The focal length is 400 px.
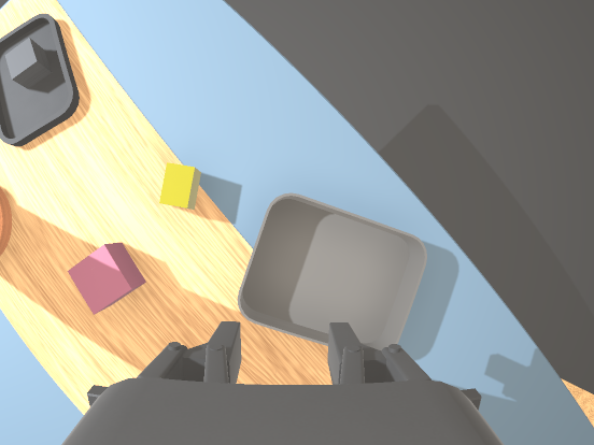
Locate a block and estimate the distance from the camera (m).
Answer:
(180,186), 0.313 m

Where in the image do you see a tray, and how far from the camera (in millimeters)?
[330, 273], 354 millimeters

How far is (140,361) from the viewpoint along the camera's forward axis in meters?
0.342

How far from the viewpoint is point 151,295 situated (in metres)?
0.344

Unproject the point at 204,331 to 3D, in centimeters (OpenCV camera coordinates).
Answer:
(-8.3, 9.9, 34.8)

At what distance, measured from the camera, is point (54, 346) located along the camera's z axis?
1.098ft

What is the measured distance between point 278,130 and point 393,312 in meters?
0.196

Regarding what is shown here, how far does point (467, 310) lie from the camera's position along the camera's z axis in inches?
14.56

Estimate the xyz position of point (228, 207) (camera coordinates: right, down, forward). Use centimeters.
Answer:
(-6.1, -1.3, 35.1)

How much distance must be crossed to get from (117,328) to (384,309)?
25.0cm

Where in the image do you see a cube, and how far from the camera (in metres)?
[105, 276], 0.299 metres

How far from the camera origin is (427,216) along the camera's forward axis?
36.6 centimetres

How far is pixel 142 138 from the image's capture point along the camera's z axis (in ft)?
1.128

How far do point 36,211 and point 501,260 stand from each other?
1413 mm

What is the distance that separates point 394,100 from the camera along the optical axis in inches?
50.73

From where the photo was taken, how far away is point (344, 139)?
0.360m
